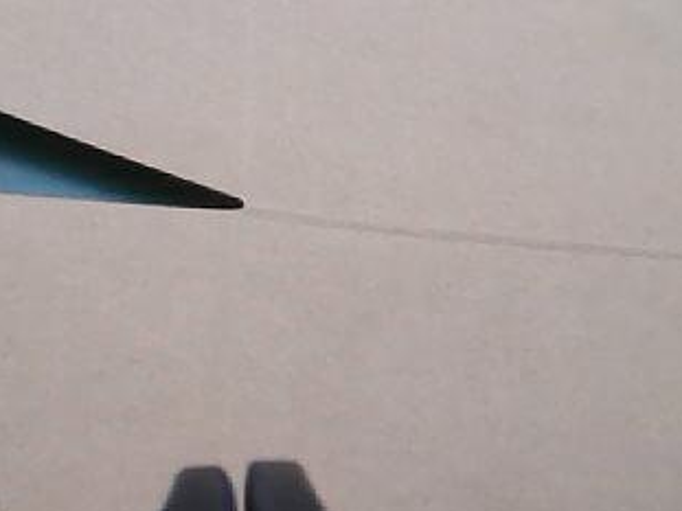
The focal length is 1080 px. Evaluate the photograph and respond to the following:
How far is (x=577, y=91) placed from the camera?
313 mm

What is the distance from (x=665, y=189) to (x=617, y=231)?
21 millimetres

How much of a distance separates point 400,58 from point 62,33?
93 millimetres

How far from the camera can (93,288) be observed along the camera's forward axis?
0.254 m

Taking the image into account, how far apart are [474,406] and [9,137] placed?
133 millimetres

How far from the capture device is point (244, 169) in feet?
0.914

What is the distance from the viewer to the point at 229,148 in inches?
11.05

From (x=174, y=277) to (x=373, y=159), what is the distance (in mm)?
64

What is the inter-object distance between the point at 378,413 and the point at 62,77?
12.0 centimetres

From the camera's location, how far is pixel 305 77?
29.6cm

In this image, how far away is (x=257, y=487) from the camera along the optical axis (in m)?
0.108

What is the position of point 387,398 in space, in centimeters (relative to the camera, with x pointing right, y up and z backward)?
(1.1, -3.4, -25.7)

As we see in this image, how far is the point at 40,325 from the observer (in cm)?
24.7

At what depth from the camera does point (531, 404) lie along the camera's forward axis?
0.868 feet

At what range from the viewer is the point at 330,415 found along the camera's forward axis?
252 mm

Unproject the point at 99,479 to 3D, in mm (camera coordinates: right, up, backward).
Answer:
(-53, -49, -234)

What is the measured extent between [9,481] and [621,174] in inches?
7.02

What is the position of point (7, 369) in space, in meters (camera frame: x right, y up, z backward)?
(-0.076, -0.026, -0.241)
